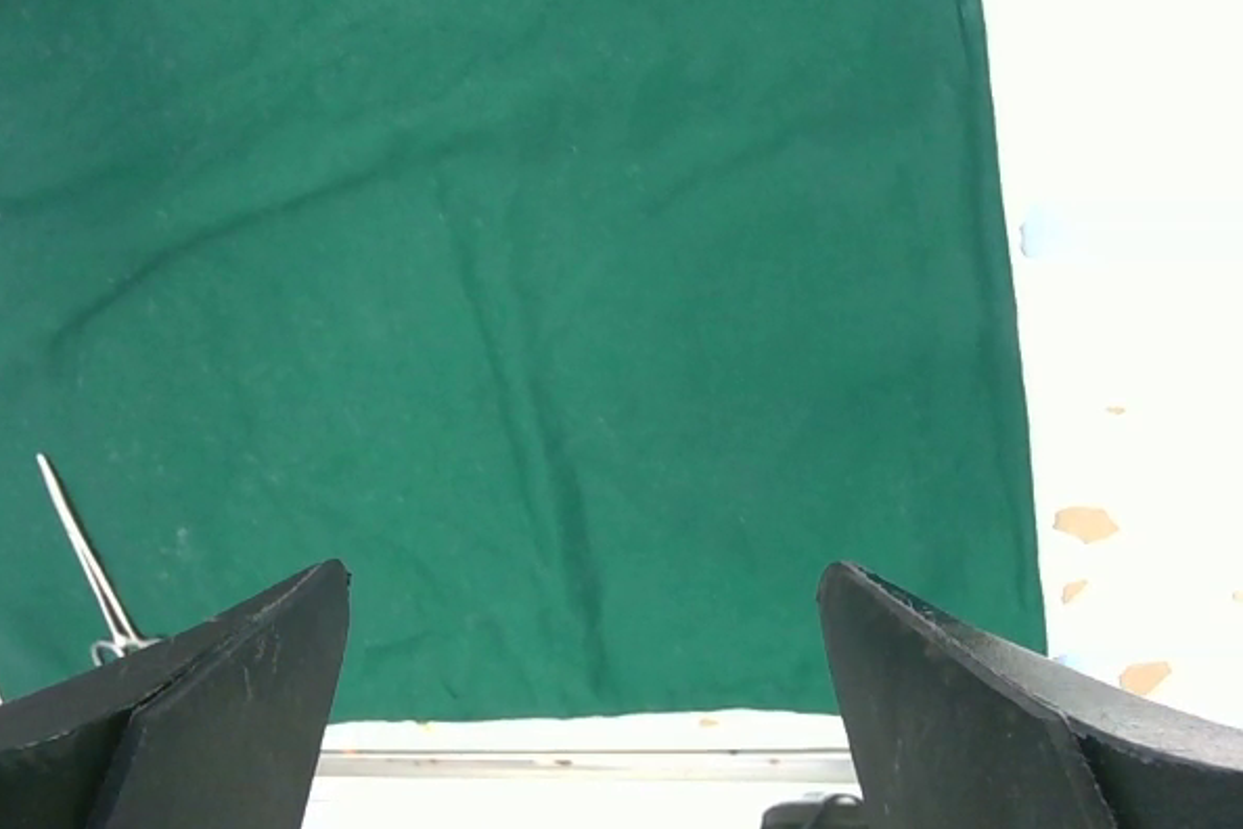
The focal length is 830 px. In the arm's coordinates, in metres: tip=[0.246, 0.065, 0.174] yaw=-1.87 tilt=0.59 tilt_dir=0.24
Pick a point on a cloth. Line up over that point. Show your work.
Cloth: pixel (566, 298)
Where the gripper would land: (734, 367)
Offset right in the picture ~ -0.063 m
Offset up in the picture ~ 0.020 m
Picture right, in the arm's axes = (cos(yaw), sin(yaw)) = (cos(-1.87), sin(-1.87)) = (-0.295, -0.956)
Picture up, in the arm's axes = (-sin(yaw), cos(yaw)) = (0.956, -0.295)
Move = offset right * picture right + offset up * picture up = -0.063 * (-0.295, -0.956) + 0.020 * (0.956, -0.295) = (0.038, 0.054) m
Target = tip + move = (0.246, 0.065) + (0.038, 0.054) = (0.284, 0.119) m
Length of the move = sqrt(0.038**2 + 0.054**2) = 0.066 m
Lined up already (within 0.02 m)? 0.066 >= 0.02, so no
